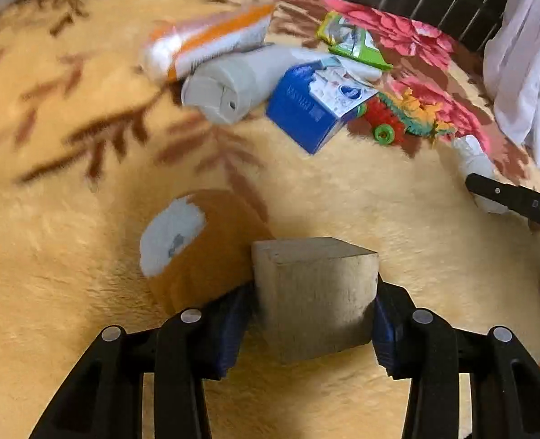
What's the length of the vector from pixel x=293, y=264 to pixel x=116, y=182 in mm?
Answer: 117 mm
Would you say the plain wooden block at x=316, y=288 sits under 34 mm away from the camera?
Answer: No
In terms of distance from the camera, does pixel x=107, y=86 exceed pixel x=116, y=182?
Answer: Yes
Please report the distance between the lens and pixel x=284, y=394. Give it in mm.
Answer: 93 mm
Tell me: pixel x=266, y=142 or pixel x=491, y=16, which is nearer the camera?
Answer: Pixel x=266, y=142
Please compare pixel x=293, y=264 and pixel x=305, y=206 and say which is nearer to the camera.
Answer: Pixel x=293, y=264
